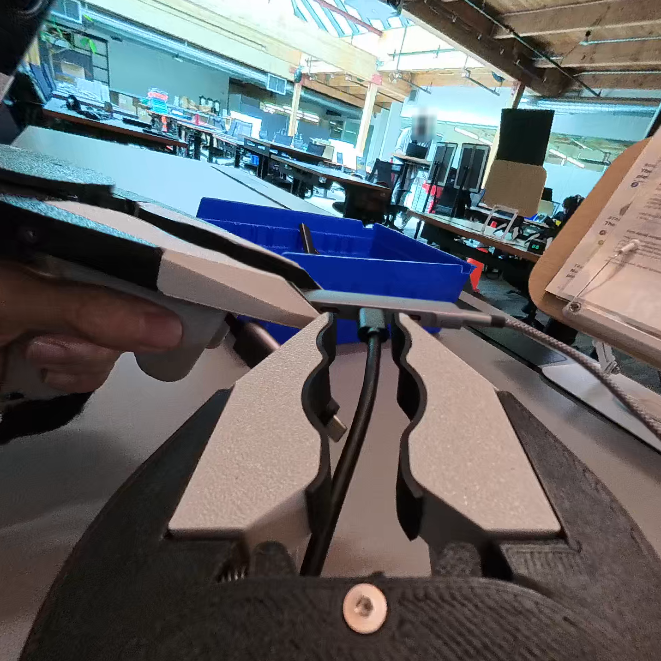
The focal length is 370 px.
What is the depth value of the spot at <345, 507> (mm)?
Approx. 218 mm
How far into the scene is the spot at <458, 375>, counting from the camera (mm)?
Approx. 95 mm
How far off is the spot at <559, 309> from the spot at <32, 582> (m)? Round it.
Approx. 0.46 m
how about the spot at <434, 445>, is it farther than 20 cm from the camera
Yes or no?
No
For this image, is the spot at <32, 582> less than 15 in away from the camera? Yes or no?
Yes
